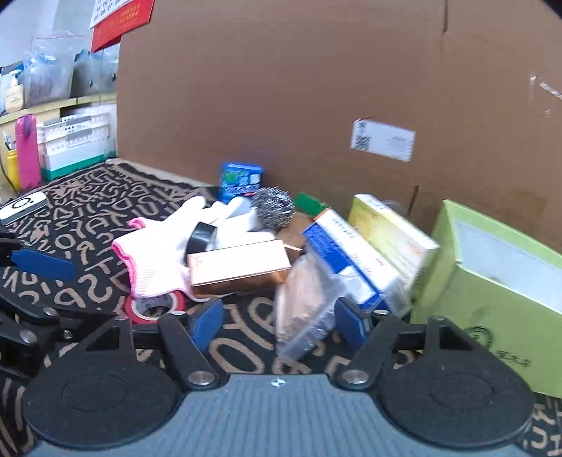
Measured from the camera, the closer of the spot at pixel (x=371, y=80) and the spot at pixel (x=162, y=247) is the spot at pixel (x=162, y=247).
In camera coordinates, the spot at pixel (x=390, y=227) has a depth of 0.247 meters.
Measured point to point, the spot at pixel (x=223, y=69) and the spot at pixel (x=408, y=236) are 0.364 meters apart.
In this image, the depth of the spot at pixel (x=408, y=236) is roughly 0.224 meters.
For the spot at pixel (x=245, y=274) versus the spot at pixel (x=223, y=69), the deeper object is the spot at pixel (x=223, y=69).
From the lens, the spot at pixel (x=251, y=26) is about 0.299 meters away.
